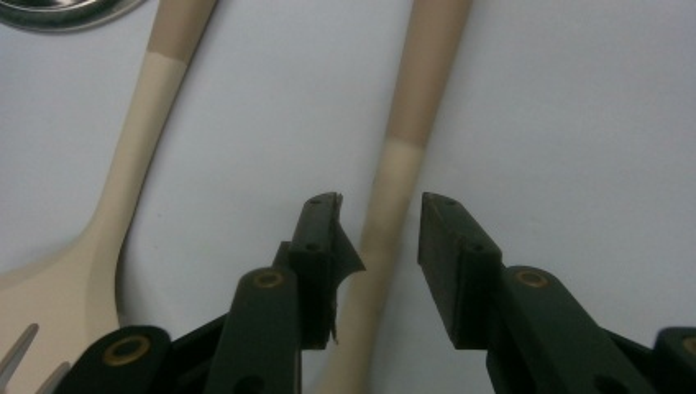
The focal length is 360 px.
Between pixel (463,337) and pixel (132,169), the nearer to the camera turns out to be pixel (463,337).
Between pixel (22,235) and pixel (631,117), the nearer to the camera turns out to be pixel (631,117).
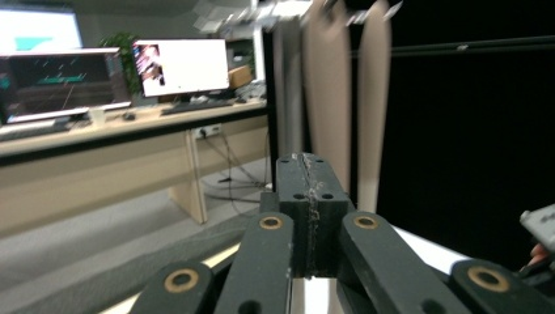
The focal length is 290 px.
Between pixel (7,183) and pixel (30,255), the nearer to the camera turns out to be pixel (7,183).
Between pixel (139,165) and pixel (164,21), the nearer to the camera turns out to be pixel (139,165).
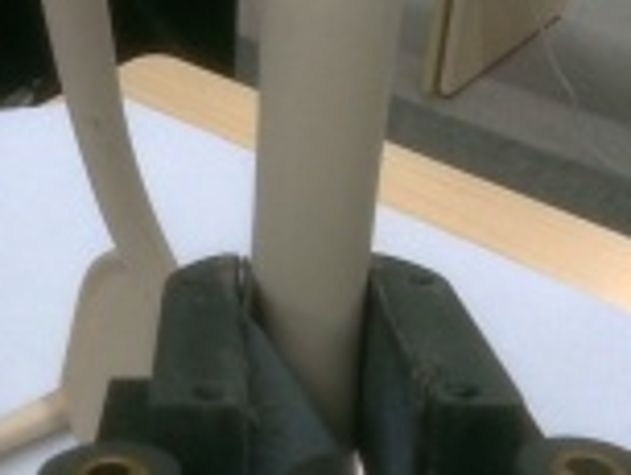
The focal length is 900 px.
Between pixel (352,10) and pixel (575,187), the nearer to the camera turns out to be pixel (352,10).
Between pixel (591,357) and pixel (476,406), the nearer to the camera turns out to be pixel (476,406).
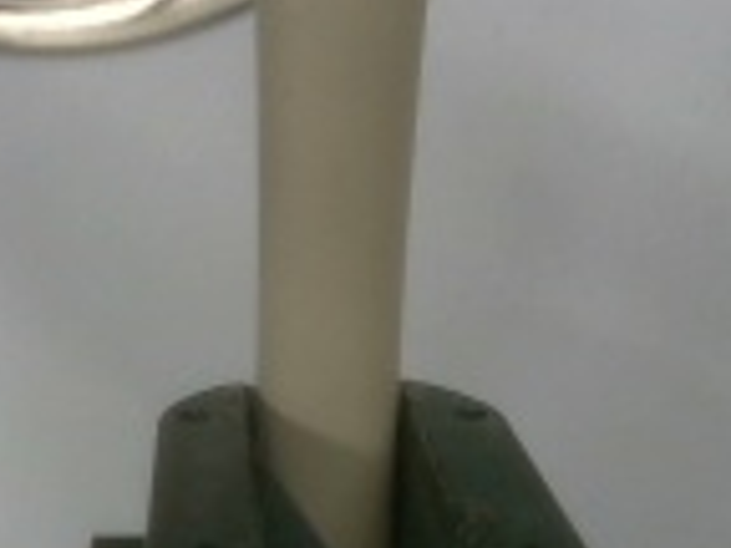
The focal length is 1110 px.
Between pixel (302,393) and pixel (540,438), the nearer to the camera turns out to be pixel (302,393).
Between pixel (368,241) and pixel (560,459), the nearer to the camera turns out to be pixel (368,241).
